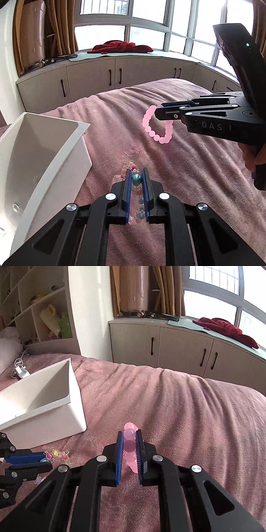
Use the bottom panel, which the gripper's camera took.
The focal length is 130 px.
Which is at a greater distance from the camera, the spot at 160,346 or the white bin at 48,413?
The spot at 160,346.
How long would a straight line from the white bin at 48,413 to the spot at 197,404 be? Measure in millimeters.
~304 mm.
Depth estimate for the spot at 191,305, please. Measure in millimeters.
~924 mm.
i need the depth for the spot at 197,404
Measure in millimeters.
~266 mm.
